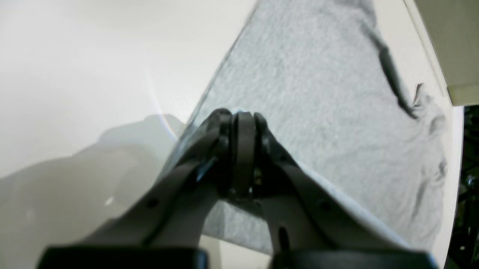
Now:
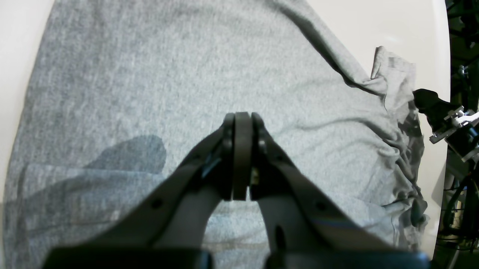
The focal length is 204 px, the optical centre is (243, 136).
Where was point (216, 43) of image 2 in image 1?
hidden
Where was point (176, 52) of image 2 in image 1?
hidden
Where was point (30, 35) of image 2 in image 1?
[142, 134]
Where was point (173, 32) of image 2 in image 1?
hidden
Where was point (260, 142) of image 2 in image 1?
on the gripper
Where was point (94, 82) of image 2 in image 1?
hidden
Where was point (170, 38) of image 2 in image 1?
hidden
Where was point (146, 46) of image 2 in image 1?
hidden
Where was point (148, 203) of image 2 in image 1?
on the gripper
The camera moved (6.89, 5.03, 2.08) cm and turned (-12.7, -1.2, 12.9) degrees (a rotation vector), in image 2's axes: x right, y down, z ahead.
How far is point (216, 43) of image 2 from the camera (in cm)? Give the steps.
Match in image 1: hidden, so can't triangulate
Depth by eye ≈ 20.8 cm
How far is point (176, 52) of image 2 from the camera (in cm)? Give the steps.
Match in image 1: hidden, so can't triangulate
Depth by eye ≈ 18.9 cm
